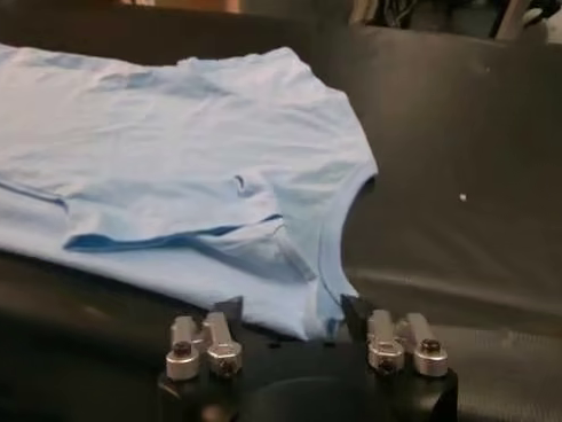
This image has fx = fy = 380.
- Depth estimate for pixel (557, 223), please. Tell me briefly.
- The depth of pixel (557, 223) is 34.6 centimetres.
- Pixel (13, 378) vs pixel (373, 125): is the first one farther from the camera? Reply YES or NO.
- NO.
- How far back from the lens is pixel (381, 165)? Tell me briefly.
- The depth of pixel (381, 165) is 40.7 centimetres.
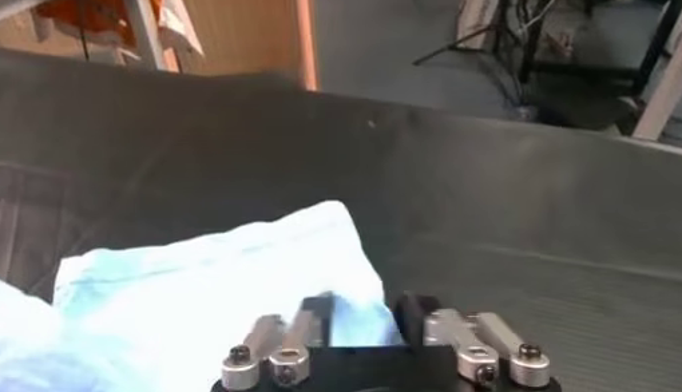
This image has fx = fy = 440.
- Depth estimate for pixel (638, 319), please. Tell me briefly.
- The depth of pixel (638, 319) is 21.9 centimetres.
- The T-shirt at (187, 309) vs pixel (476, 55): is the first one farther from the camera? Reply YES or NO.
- NO.
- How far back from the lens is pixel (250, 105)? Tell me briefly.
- The depth of pixel (250, 105) is 37.5 centimetres.
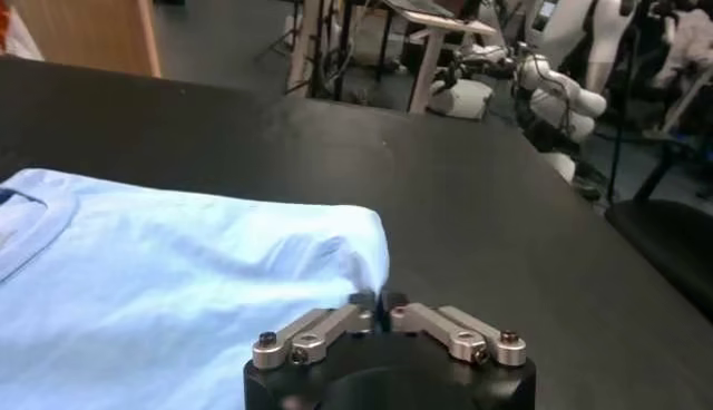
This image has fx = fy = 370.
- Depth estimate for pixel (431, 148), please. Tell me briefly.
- The depth of pixel (431, 148) is 49.2 centimetres.
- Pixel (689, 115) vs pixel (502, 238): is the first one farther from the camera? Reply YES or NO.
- YES.
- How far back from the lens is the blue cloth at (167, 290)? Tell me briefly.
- The depth of the blue cloth at (167, 290) is 23.6 centimetres.
